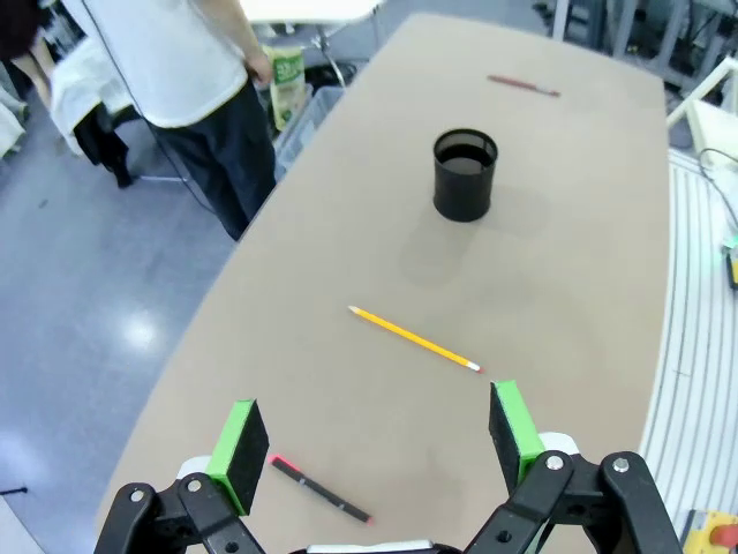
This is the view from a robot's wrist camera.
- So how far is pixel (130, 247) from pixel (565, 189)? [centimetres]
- The distance is about 200.5 centimetres.
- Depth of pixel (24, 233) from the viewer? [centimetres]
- Pixel (24, 233) sits about 212.6 centimetres away.
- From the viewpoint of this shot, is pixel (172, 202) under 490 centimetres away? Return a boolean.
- true
